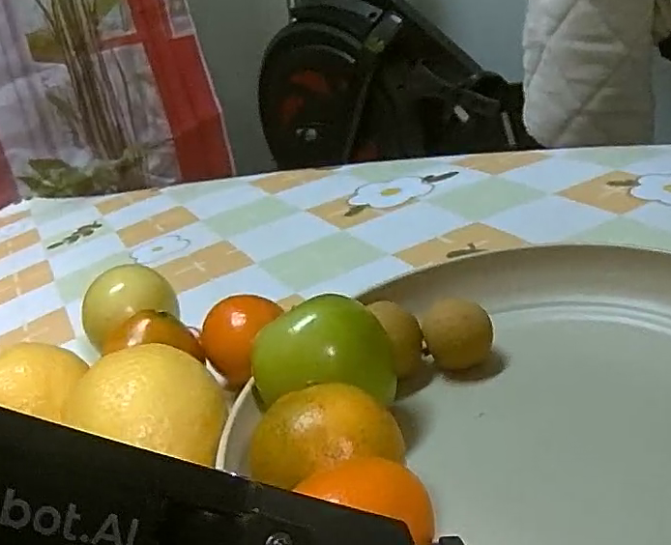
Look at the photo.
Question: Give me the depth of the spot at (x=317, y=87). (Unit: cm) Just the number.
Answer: 142.2

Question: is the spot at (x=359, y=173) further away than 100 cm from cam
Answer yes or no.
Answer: no

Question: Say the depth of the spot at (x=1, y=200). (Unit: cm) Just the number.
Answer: 106.2

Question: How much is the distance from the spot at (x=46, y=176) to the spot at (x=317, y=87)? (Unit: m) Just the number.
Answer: 0.570

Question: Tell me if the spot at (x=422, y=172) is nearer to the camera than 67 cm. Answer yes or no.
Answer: yes

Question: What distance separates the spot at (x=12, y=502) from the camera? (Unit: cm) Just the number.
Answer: 6.2

